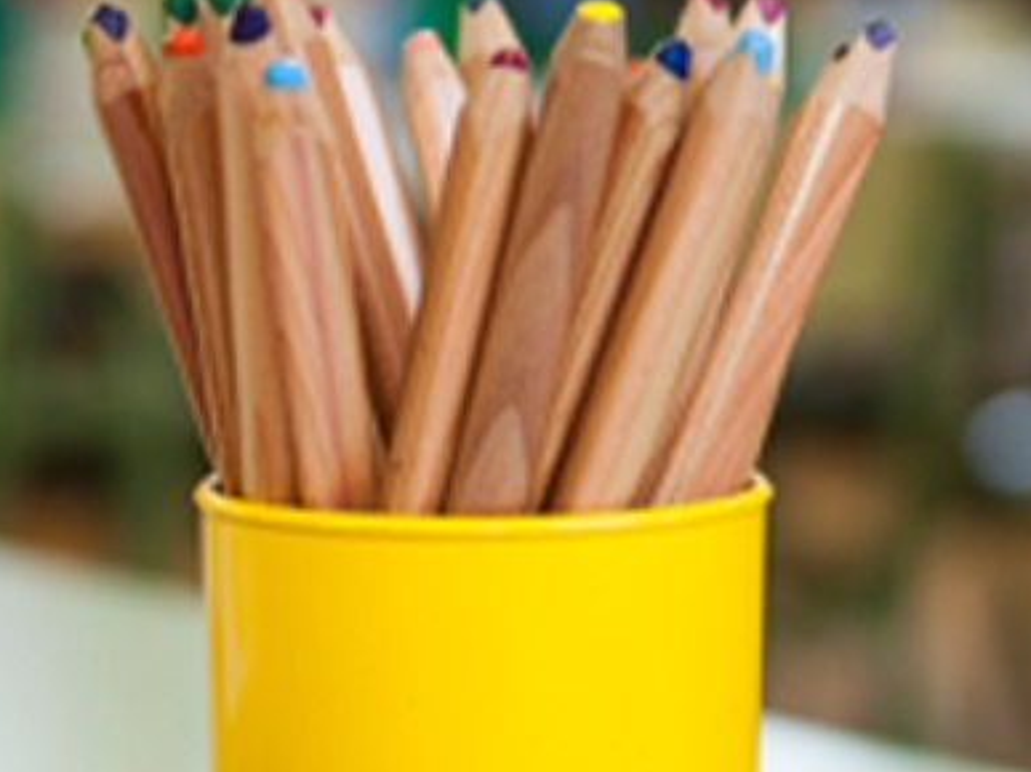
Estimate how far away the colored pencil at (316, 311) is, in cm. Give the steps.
Opposite edges: (284, 55), (344, 510)
Physical size parallel to the image plane ~ 5.6 cm
Size in the image = sqrt((344 - 284)**2 + (510 - 55)**2) = 459 px
Focal length ~ 6780 px
Depth = focal length * physical size / size in the image = 6780 * 5.6 / 459 = 82.7 cm
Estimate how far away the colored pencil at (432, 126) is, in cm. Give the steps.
Opposite edges: (432, 30), (432, 225)
Physical size parallel to the image plane ~ 2.5 cm
Size in the image = 225 - 30 = 195 px
Depth = focal length * physical size / size in the image = 6780 * 2.5 / 195 = 86.9 cm
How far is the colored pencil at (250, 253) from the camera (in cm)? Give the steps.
Opposite edges: (244, 5), (266, 502)
Physical size parallel to the image plane ~ 6.1 cm
Size in the image = sqrt((266 - 244)**2 + (502 - 5)**2) = 497 px
Depth = focal length * physical size / size in the image = 6780 * 6.1 / 497 = 83.2 cm
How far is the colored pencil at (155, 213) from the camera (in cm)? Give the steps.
Opposite edges: (123, 10), (204, 448)
Physical size parallel to the image plane ~ 5.6 cm
Size in the image = sqrt((204 - 123)**2 + (448 - 10)**2) = 445 px
Depth = focal length * physical size / size in the image = 6780 * 5.6 / 445 = 85.3 cm
